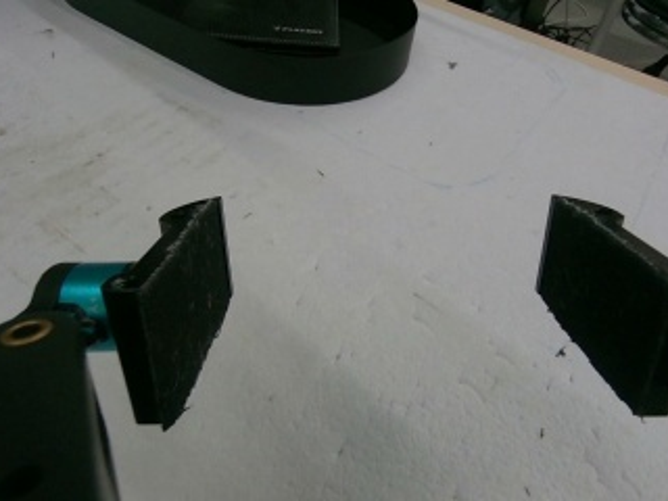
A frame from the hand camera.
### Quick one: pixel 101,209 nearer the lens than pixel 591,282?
No

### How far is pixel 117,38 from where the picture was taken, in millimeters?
308

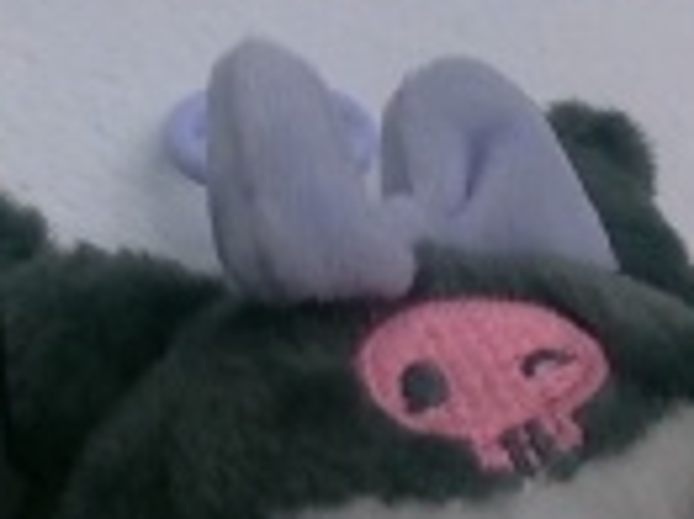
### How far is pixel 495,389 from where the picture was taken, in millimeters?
86

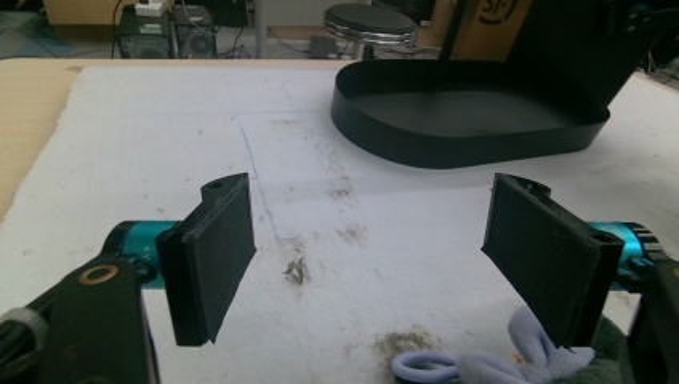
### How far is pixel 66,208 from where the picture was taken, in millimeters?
199

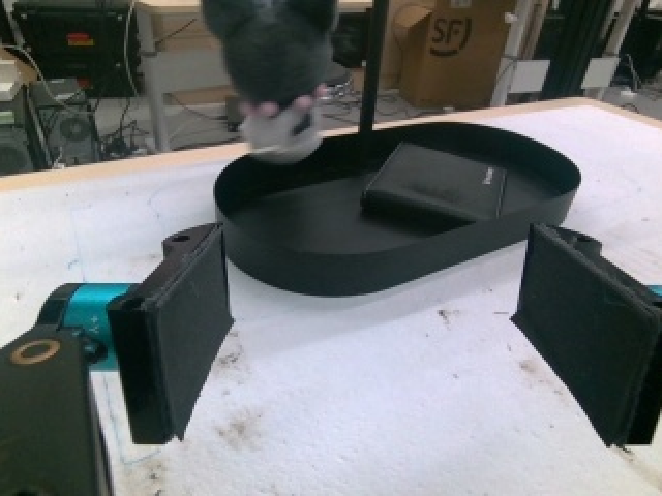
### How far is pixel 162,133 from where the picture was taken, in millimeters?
1734

